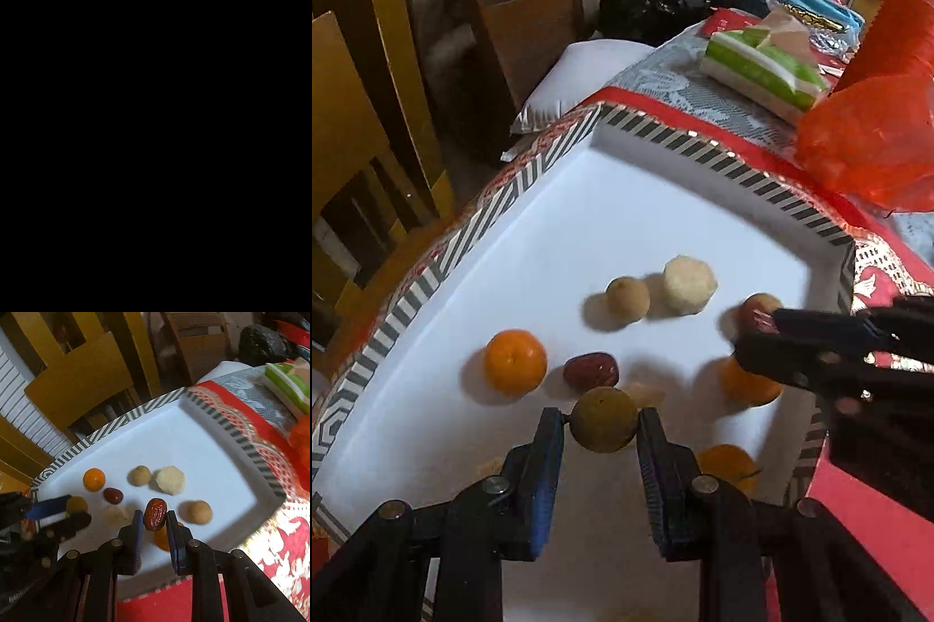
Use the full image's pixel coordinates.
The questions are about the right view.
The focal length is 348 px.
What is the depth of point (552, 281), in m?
0.20
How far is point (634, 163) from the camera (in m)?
0.25
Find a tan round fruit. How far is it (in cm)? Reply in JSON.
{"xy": [603, 419], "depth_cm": 10.8}
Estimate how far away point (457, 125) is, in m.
0.65
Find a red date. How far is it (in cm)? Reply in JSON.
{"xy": [590, 371], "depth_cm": 16.7}
